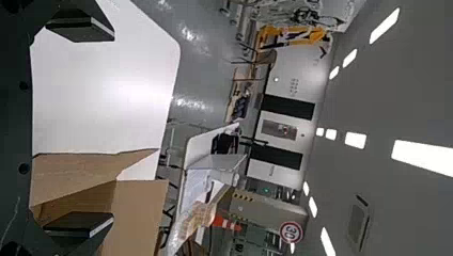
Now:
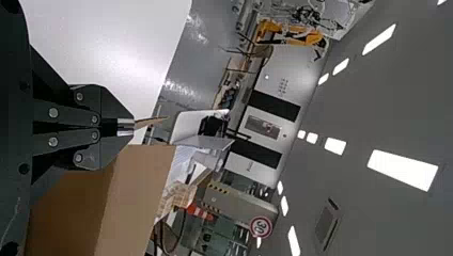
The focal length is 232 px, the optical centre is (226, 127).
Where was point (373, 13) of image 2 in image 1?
out of view
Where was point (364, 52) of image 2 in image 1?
[372, 41]
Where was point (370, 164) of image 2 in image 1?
[393, 156]
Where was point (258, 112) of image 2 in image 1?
[272, 115]
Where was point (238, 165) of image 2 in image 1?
[260, 171]
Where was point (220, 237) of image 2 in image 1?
[253, 246]
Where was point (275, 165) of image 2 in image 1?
[297, 167]
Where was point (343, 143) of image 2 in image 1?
[363, 136]
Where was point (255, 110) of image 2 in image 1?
[269, 114]
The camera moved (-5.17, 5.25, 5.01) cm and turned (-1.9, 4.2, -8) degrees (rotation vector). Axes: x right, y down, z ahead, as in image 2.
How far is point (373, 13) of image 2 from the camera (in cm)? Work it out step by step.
In image 1: out of view, so can't triangulate
Depth ~ 600.1 cm
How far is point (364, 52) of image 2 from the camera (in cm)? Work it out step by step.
In image 1: (372, 41)
Lens distortion: small
Without the rotation = (372, 41) rotated by (1.9, -4.2, 8) degrees = (361, 56)
Shift in y = 56 - 52 = 4 px, too small to triangulate
Depth ~ 549.0 cm
